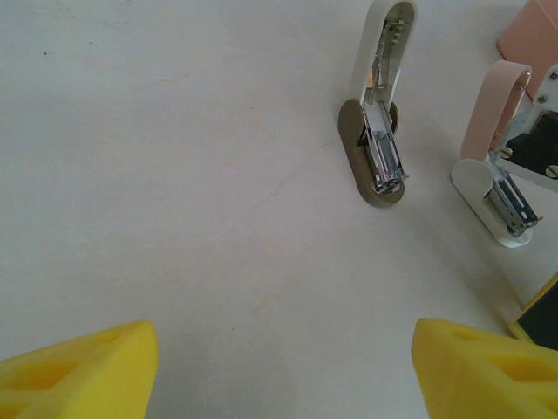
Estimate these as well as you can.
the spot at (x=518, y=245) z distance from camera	214 millimeters
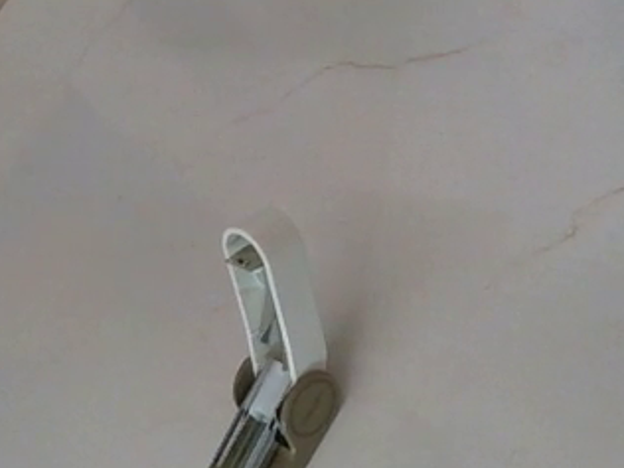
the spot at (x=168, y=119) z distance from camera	421 millimeters
